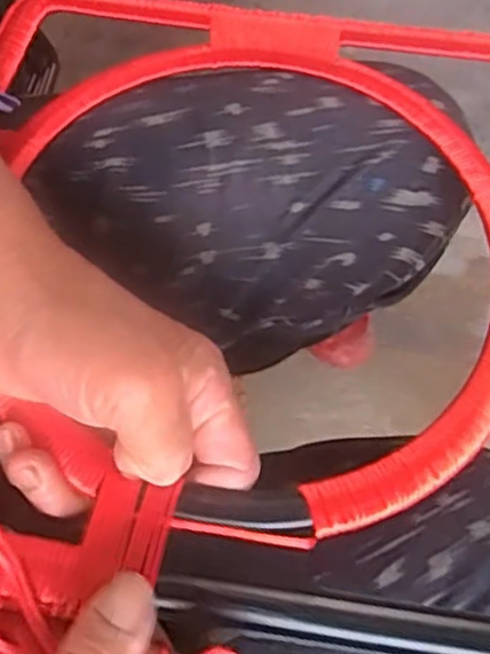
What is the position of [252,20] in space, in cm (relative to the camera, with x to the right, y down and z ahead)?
(0.5, -19.3, 40.0)

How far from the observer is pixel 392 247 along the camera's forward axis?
39.5cm

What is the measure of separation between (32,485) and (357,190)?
0.21 m

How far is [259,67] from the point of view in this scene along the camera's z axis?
1.255ft

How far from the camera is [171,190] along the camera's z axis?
0.35m

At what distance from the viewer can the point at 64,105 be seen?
0.36 metres

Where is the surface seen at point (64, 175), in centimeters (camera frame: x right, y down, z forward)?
(-9.4, -7.9, 34.5)

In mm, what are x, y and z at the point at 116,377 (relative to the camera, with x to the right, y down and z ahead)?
(-42, 14, 233)

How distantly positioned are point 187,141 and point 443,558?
0.762 feet

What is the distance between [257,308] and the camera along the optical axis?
398 millimetres

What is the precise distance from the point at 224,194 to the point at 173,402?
14.9cm

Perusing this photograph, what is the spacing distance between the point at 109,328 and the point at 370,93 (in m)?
0.23

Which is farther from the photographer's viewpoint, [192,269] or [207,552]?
[192,269]

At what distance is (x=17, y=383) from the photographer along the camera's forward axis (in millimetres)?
261

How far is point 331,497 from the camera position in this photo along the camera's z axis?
11.08 inches

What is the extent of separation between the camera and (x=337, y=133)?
0.36m

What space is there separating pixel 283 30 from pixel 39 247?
230 millimetres

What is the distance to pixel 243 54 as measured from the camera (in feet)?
1.26

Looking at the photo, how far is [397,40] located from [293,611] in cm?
31.0
